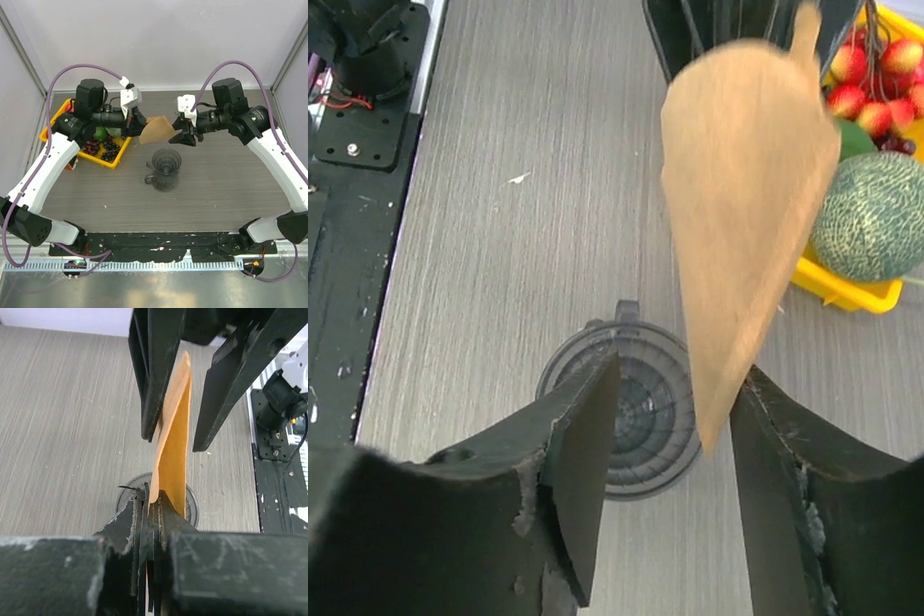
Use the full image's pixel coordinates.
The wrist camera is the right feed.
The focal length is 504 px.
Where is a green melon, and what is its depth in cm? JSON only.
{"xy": [877, 217], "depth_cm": 41.0}
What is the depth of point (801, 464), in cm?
6.9
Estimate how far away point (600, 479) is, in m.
0.119
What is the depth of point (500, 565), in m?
0.061
